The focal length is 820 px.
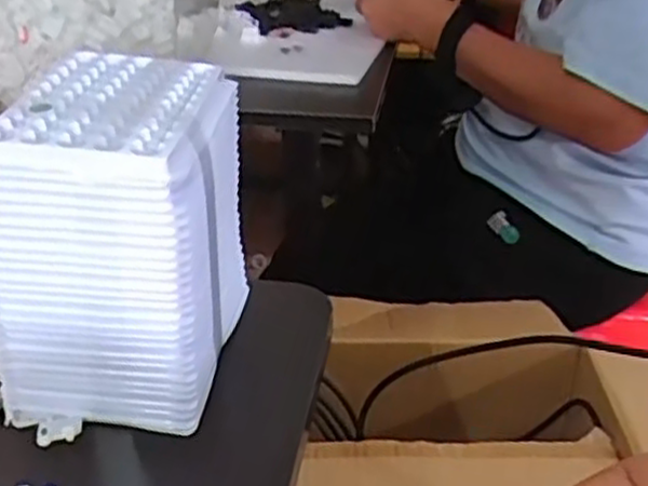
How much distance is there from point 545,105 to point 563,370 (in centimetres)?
25.2

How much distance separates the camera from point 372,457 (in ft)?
2.027

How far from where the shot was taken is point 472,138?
3.060 ft

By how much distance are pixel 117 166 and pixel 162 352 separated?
0.093m

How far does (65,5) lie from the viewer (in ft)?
2.394

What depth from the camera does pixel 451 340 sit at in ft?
2.391

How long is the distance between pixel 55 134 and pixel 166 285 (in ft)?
0.262

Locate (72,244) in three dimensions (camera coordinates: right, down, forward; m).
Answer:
(-0.108, 0.001, 0.352)

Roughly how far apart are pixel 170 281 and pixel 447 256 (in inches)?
27.90

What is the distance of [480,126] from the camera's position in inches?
35.89

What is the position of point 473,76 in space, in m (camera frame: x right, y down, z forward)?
(0.156, -0.174, 0.851)

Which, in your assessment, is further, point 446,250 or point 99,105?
point 446,250

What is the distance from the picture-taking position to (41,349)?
0.380 m

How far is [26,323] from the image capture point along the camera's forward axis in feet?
1.226

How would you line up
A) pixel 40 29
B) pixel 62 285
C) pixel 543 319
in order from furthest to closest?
pixel 543 319 > pixel 40 29 > pixel 62 285

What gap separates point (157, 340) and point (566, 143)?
0.578 meters

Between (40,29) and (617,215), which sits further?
(617,215)

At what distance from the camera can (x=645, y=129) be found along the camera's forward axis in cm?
78.1

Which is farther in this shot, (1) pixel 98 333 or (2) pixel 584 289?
(2) pixel 584 289

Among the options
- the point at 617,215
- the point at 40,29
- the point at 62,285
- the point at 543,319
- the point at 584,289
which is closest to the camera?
the point at 62,285

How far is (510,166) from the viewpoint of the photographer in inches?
36.16

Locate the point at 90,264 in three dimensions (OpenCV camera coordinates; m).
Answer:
(-0.102, 0.009, 0.356)

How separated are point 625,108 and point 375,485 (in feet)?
1.325
